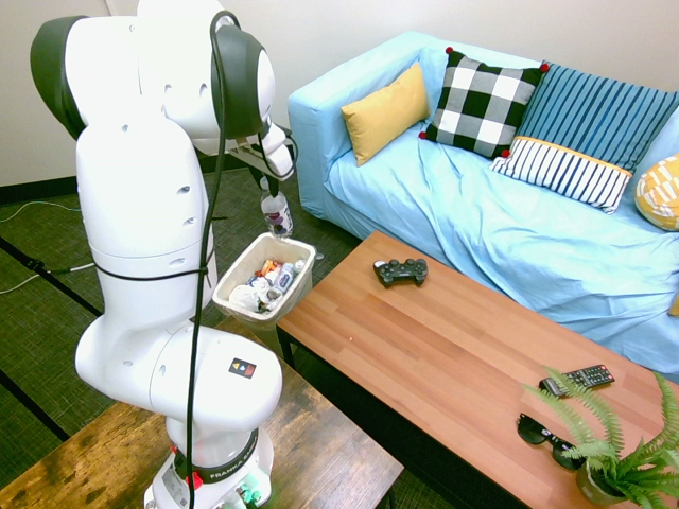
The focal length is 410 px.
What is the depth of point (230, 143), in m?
0.774
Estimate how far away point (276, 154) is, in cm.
88.9
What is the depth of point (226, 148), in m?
0.785
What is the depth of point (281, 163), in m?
0.901
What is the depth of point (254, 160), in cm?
95.8
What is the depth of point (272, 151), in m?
0.874
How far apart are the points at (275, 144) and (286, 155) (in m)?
0.040
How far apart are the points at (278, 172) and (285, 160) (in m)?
0.030
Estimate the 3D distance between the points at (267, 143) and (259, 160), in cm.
8.0
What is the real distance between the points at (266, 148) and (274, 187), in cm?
16.6
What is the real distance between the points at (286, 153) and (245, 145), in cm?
12.9
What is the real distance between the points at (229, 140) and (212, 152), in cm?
4.3
